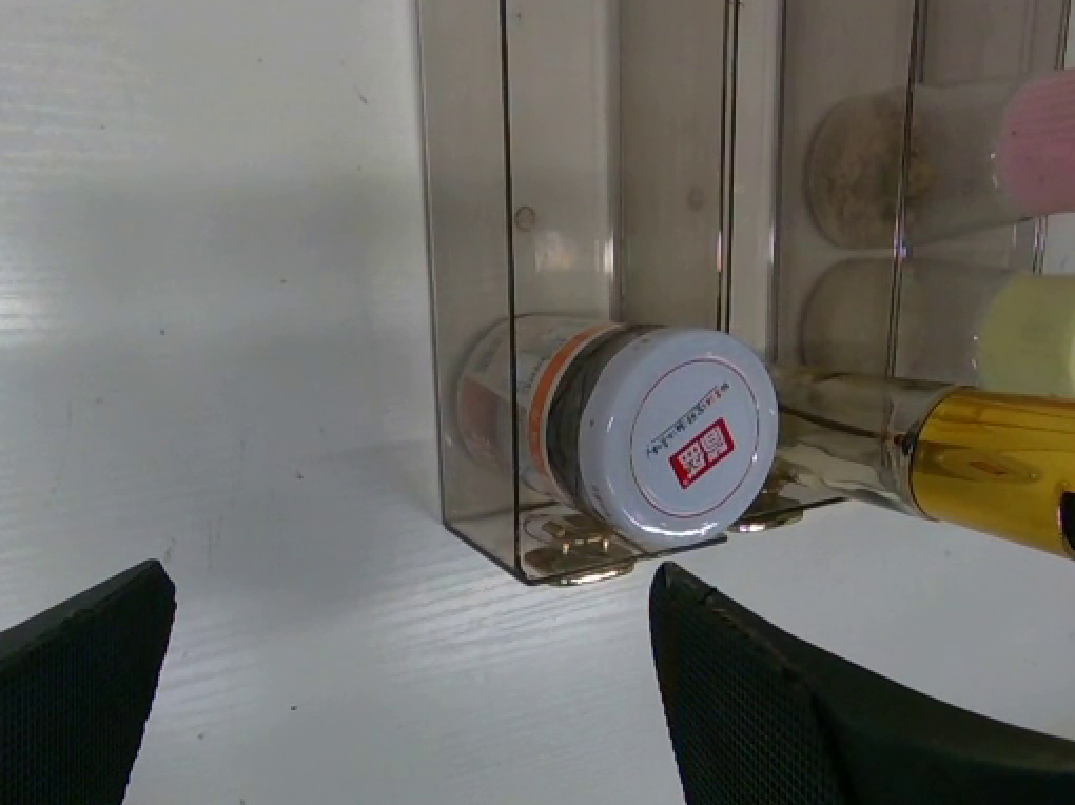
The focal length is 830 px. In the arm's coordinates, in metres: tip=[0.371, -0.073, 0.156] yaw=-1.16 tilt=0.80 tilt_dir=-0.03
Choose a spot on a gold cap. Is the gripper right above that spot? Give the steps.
Gold cap: pixel (998, 458)
Going straight down, the gripper lands at: (252, 464)
Offset right in the image ≈ 0.172 m
Offset up in the image ≈ 0.011 m
Image right, in the arm's axes = (cos(yaw), sin(yaw)) = (cos(-1.16), sin(-1.16)) = (0.399, -0.917)
Image up, in the arm's axes = (-sin(yaw), cos(yaw)) = (0.917, 0.399)
Move = offset right × image right + offset up × image up = 0.172 × (0.399, -0.917) + 0.011 × (0.917, 0.399) = (0.079, -0.153) m
New position = tip + move = (0.371, -0.073) + (0.079, -0.153) = (0.450, -0.226) m
Length of the move = √(0.079² + (-0.153)²) = 0.172 m
Lined up (within 0.02 m)? 0.172 ≥ 0.02, so no
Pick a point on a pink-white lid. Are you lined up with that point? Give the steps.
Pink-white lid: pixel (1054, 148)
Going straight down, the gripper lands at: (252, 464)
Offset right in the image ≈ 0.240 m
Offset up in the image ≈ 0.104 m
Image right, in the arm's axes = (cos(yaw), sin(yaw)) = (cos(-1.16), sin(-1.16)) = (0.399, -0.917)
Image up, in the arm's axes = (-sin(yaw), cos(yaw)) = (0.917, 0.399)
Move = offset right × image right + offset up × image up = 0.240 × (0.399, -0.917) + 0.104 × (0.917, 0.399) = (0.191, -0.179) m
New position = tip + move = (0.371, -0.073) + (0.191, -0.179) = (0.562, -0.252) m
Length of the move = √(0.191² + (-0.179)²) = 0.262 m
Lined up (within 0.02 m)? 0.262 ≥ 0.02, so no
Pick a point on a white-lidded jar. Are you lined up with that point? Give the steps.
White-lidded jar: pixel (641, 426)
Going straight down, the gripper lands at: (252, 464)
Offset right in the image ≈ 0.085 m
Offset up in the image ≈ 0.019 m
Image right, in the arm's axes = (cos(yaw), sin(yaw)) = (cos(-1.16), sin(-1.16)) = (0.399, -0.917)
Image up, in the arm's axes = (-sin(yaw), cos(yaw)) = (0.917, 0.399)
Move = offset right × image right + offset up × image up = 0.085 × (0.399, -0.917) + 0.019 × (0.917, 0.399) = (0.051, -0.070) m
New position = tip + move = (0.371, -0.073) + (0.051, -0.070) = (0.422, -0.143) m
Length of the move = √(0.051² + (-0.070)²) = 0.087 m
Lined up (within 0.02 m)? 0.087 ≥ 0.02, so no
